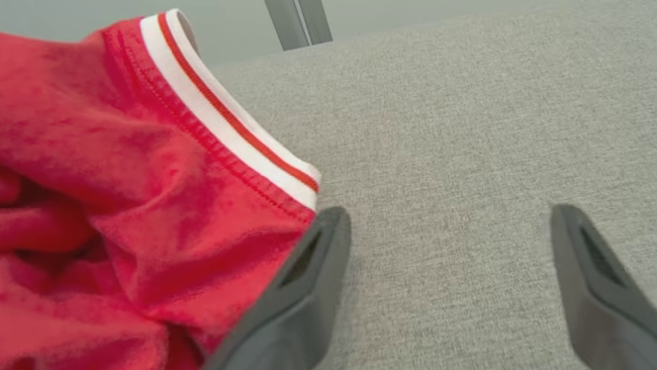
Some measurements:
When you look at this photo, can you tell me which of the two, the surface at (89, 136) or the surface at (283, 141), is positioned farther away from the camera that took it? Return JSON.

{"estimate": "surface at (283, 141)"}

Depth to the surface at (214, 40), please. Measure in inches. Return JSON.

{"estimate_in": 29.4}

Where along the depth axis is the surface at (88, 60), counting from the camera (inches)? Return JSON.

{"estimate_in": 7.2}

